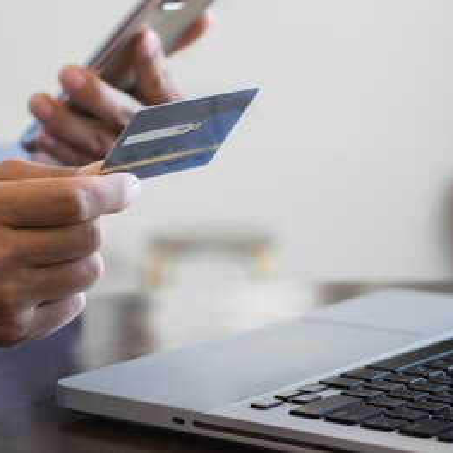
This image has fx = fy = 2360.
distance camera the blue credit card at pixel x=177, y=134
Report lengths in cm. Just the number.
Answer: 103.3
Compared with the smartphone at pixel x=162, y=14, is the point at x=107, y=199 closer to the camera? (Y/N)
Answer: Y
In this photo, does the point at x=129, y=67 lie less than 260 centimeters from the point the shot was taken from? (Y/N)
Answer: Y
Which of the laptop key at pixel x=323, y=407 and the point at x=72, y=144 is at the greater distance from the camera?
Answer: point at x=72, y=144
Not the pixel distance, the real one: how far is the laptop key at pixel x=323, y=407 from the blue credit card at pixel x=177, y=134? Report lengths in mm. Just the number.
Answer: 134
